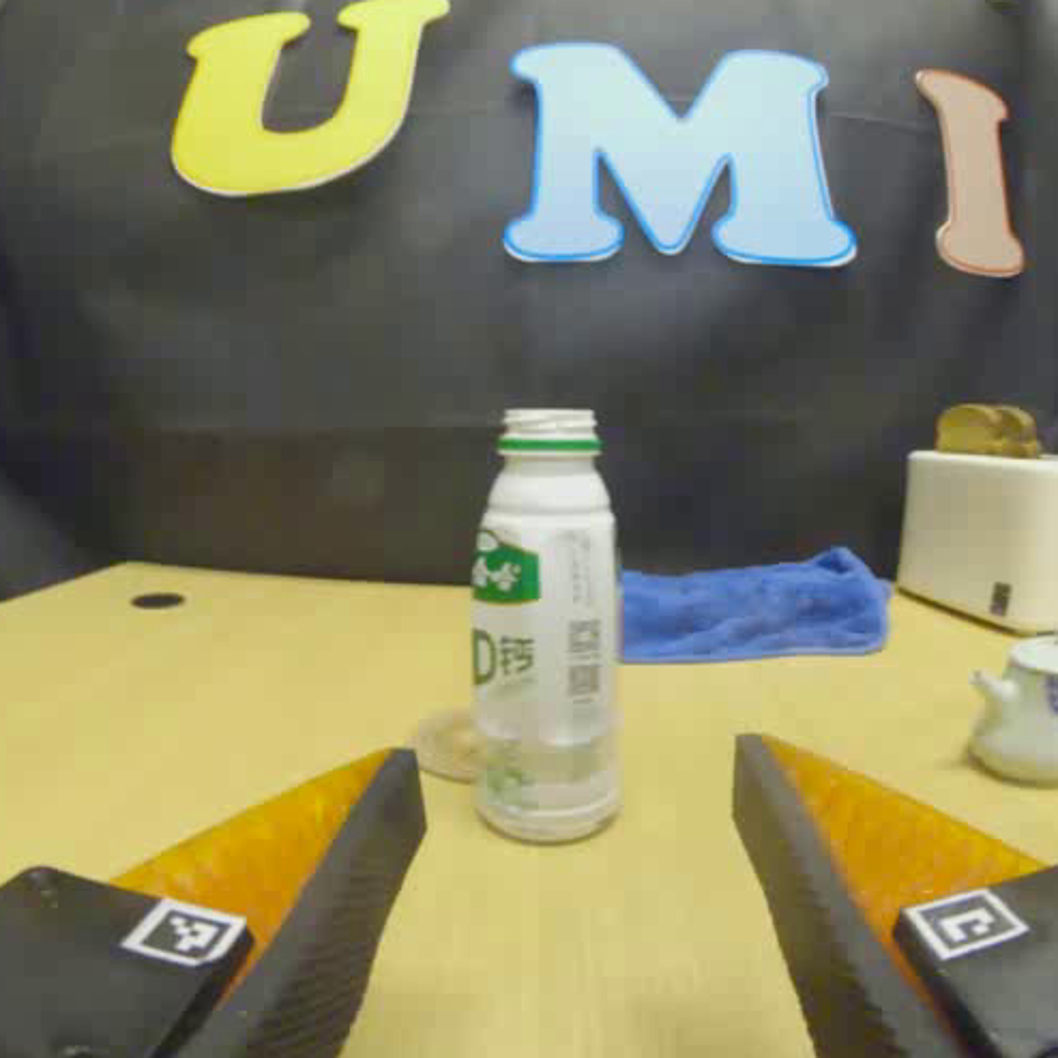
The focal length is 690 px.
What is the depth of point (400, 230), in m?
0.68
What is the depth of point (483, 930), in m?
0.21
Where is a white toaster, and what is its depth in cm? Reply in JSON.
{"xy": [1009, 522], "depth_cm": 52.5}
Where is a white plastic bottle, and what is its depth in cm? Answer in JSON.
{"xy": [541, 569], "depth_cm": 26.1}
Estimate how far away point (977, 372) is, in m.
0.72
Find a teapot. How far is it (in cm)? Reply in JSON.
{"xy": [1046, 698], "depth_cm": 26.3}
